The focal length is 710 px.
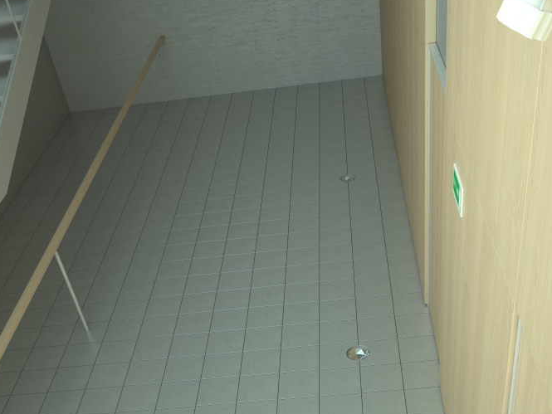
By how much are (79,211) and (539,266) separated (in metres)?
7.29

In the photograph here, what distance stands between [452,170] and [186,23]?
7.82 m

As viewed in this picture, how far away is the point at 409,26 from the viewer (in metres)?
6.37

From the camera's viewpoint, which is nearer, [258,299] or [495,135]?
[495,135]

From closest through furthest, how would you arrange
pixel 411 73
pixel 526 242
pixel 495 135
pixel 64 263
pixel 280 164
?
1. pixel 526 242
2. pixel 495 135
3. pixel 411 73
4. pixel 64 263
5. pixel 280 164

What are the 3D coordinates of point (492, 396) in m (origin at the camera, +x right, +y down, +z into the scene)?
(0.94, 0.78, 2.96)

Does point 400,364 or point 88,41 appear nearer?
point 400,364

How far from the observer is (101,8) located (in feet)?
36.8

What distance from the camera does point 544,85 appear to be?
6.96 ft

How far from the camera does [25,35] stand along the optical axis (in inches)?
264

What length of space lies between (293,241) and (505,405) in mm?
4768

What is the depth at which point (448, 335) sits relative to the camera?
176 inches

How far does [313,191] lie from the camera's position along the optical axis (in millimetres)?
8363

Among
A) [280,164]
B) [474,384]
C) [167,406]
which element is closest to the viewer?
[474,384]

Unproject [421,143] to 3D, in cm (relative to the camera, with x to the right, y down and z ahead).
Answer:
(111, -46, 580)

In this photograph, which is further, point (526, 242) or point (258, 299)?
point (258, 299)

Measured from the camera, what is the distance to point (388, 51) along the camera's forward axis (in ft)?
30.9

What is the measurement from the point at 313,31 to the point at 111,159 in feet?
11.2

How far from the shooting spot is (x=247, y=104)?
1111 centimetres

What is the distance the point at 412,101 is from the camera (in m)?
6.46

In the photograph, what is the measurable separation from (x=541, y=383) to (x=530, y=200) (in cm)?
58

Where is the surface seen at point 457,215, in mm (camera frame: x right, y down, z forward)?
(964, 40, 3906)

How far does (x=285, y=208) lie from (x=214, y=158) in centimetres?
183
